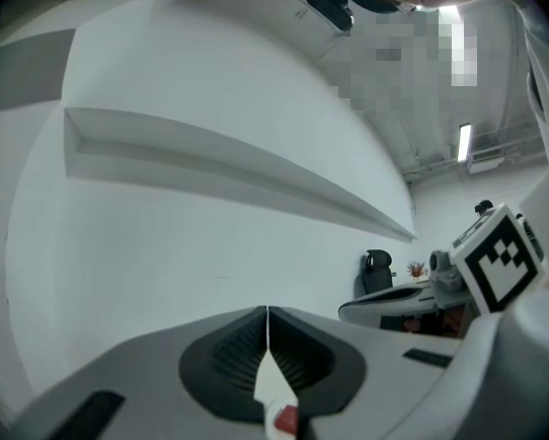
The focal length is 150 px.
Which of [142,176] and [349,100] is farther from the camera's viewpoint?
[349,100]

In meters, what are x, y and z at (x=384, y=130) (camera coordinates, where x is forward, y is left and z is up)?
(2.025, -1.785, 1.492)

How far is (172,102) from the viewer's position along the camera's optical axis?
0.343 meters

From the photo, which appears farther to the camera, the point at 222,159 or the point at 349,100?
the point at 349,100

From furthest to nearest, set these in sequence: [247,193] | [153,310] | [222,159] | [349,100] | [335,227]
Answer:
[349,100], [335,227], [247,193], [222,159], [153,310]

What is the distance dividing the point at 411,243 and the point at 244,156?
4072 millimetres

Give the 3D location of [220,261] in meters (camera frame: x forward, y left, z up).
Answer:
(0.491, 0.185, -0.139)

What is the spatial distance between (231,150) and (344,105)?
60.08 inches

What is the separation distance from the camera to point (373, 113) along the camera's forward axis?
175.8 centimetres

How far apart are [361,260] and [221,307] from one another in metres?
1.059

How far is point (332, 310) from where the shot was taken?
0.774m

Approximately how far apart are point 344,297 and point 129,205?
3.825 feet

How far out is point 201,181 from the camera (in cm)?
50.8

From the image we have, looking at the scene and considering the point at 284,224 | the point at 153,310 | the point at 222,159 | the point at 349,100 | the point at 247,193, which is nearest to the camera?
the point at 153,310

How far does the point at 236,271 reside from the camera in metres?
0.515

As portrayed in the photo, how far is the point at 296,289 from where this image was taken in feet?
2.133

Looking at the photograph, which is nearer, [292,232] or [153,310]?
[153,310]

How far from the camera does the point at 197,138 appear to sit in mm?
426

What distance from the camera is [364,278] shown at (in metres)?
0.921

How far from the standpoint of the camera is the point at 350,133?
115.0 centimetres

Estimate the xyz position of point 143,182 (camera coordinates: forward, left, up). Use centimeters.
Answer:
(39.2, 41.4, 12.5)

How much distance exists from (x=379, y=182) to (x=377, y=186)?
0.443ft

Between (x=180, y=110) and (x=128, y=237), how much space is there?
1.325 ft
